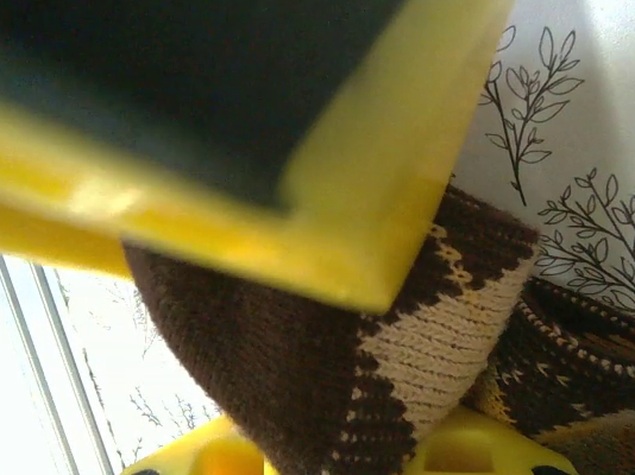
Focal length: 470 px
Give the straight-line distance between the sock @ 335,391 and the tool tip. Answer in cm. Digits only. 4.4
